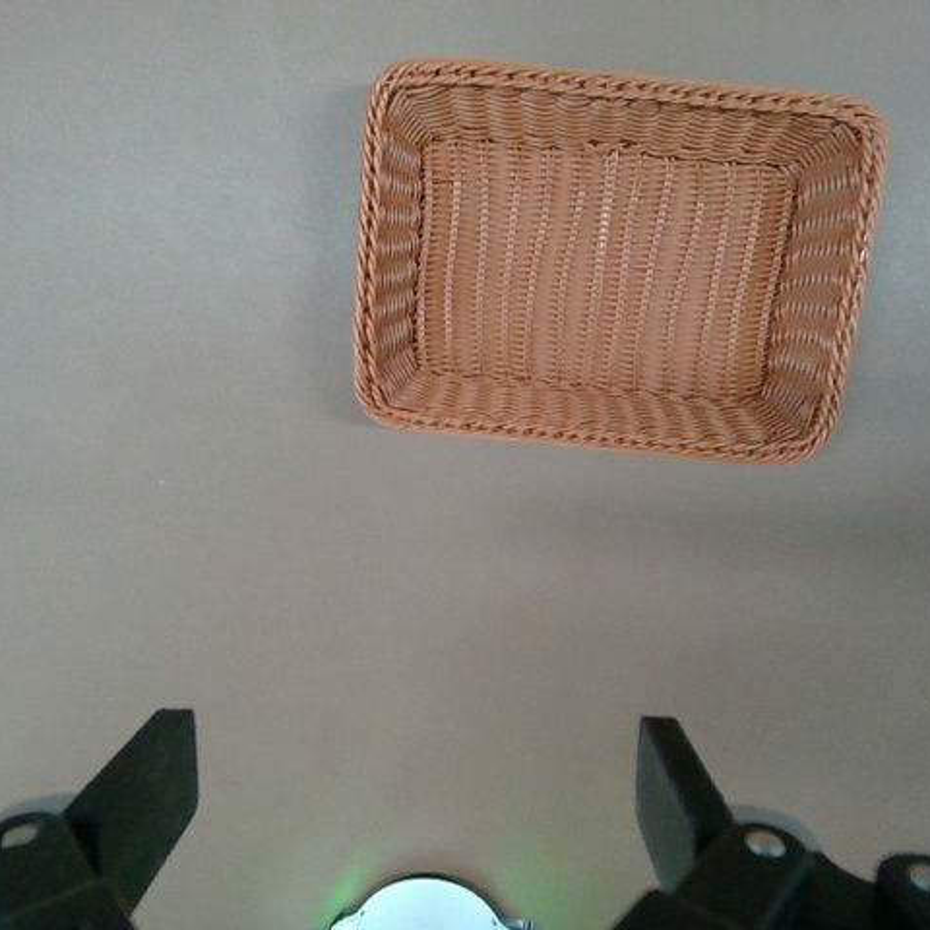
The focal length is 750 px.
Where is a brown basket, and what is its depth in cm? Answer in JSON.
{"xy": [611, 260], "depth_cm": 56.6}
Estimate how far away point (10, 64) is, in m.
0.548
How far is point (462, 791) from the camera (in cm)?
68.8
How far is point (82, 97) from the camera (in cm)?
55.3
